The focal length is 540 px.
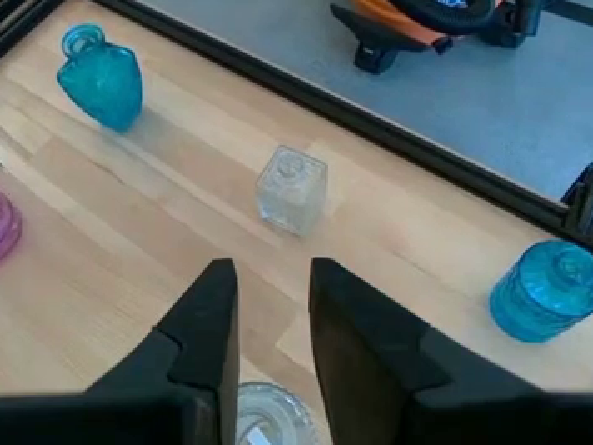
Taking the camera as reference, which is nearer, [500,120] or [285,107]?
[285,107]

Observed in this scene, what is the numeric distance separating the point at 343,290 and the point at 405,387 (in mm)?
27

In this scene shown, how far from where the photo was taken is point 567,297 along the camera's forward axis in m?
0.441

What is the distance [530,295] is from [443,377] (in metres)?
0.419

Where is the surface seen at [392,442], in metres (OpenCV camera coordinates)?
(0.011, 0.027, 0.069)

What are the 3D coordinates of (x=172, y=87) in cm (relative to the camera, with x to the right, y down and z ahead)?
(-15.5, -16.8, 65.1)

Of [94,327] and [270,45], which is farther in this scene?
[270,45]

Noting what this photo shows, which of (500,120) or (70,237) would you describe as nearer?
(70,237)

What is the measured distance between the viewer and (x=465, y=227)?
56.2 cm

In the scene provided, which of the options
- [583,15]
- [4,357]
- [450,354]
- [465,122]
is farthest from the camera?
[583,15]

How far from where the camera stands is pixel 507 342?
20.19 inches

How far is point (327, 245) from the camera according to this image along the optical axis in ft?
1.823

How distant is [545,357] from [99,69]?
19.92 inches

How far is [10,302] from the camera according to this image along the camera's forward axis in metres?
0.383

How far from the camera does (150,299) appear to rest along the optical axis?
53.4 centimetres

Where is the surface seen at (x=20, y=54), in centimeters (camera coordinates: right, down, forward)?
(-37.7, -23.1, 68.6)

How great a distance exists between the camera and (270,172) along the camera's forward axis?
0.509 m

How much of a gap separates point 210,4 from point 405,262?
1.697 metres

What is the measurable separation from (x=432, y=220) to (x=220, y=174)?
22.6cm

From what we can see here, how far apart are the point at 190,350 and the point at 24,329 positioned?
36.4 centimetres

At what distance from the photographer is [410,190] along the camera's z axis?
581 millimetres

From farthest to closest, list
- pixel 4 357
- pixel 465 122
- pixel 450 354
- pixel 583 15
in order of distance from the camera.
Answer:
pixel 583 15, pixel 465 122, pixel 4 357, pixel 450 354

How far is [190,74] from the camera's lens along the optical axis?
659mm
